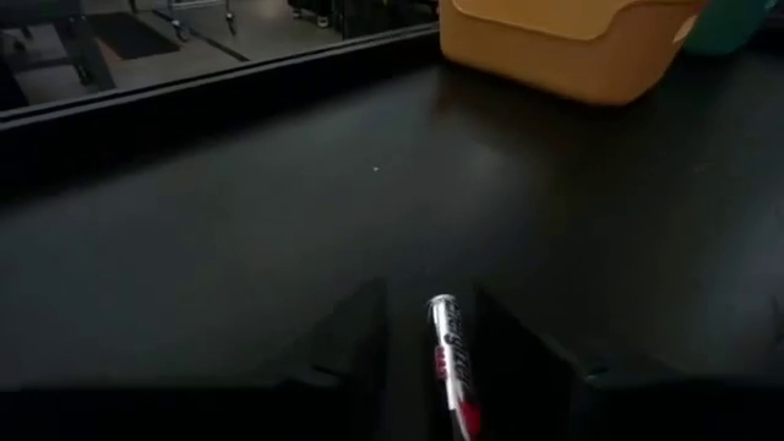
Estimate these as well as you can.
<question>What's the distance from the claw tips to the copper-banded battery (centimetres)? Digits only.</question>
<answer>1</answer>
